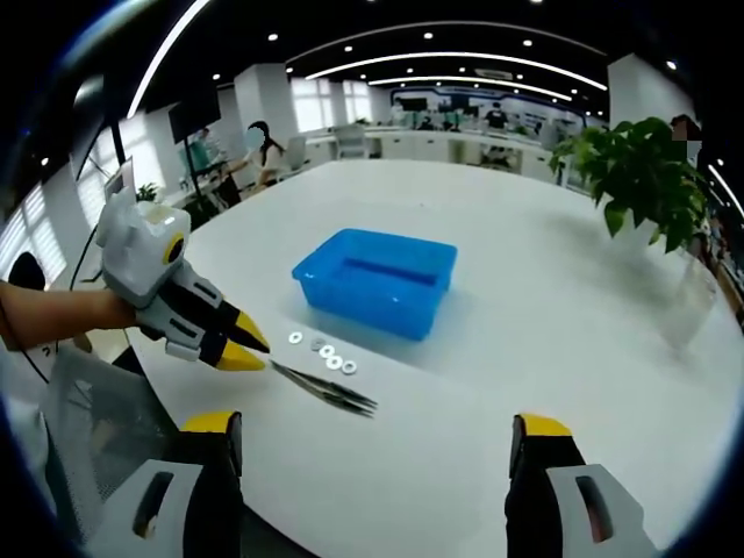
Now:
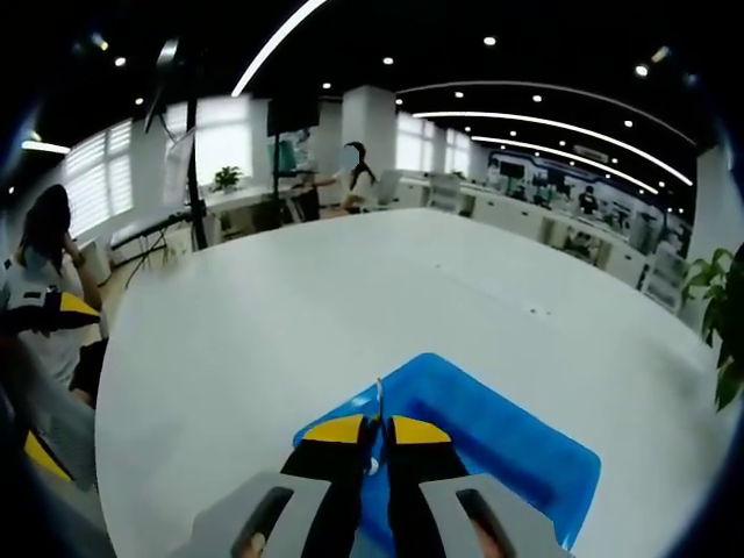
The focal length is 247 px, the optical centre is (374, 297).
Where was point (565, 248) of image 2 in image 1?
[481, 163]
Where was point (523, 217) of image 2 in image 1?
[429, 145]
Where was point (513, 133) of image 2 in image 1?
[410, 70]
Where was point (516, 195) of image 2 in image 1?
[424, 126]
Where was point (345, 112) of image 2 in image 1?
[239, 95]
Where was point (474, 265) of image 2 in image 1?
[378, 190]
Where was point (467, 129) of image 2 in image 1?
[363, 77]
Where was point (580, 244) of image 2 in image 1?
[496, 157]
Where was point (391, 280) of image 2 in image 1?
[318, 215]
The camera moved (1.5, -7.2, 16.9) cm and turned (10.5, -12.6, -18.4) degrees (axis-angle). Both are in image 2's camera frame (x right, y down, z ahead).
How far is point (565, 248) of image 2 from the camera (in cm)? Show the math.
Same point in image 1: (481, 163)
Lens distortion: too large to triangulate
Depth ≈ 313.8 cm
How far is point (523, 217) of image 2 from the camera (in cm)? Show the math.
Same point in image 1: (429, 145)
Lens distortion: too large to triangulate
Depth ≈ 201.5 cm
